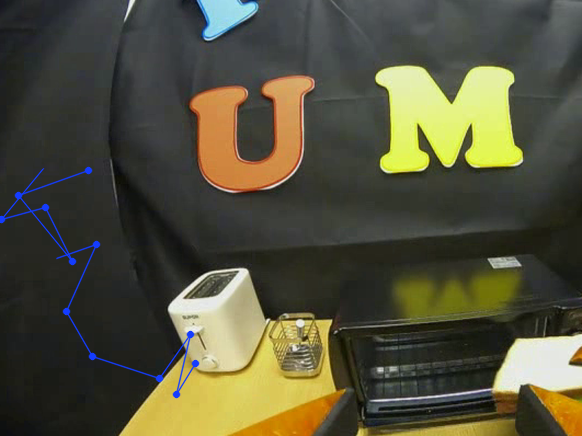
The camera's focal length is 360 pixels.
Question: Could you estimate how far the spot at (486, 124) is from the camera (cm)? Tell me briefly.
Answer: 65.5cm from the camera.

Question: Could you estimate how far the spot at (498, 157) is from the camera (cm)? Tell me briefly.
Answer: Close to 65.0cm.

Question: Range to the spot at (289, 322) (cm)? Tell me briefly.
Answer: Maybe 63.2cm.

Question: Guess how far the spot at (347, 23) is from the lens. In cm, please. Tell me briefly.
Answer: 70.9cm from the camera.

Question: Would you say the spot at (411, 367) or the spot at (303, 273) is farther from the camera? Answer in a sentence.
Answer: The spot at (303, 273) is further.

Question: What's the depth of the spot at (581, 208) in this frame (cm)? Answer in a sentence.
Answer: Its depth is about 58.9cm.

